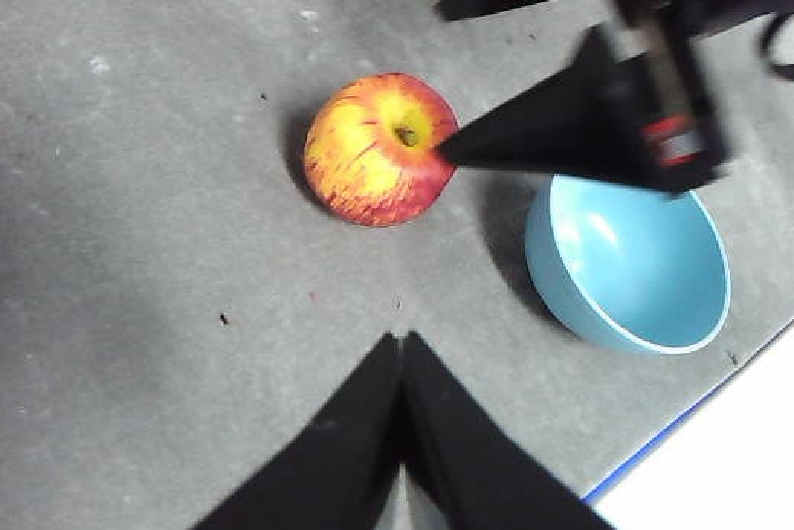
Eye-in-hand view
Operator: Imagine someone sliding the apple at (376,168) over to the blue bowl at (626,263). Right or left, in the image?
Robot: right
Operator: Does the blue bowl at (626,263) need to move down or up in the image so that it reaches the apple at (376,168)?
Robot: up
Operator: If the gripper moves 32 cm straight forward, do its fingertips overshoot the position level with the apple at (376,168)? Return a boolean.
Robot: true
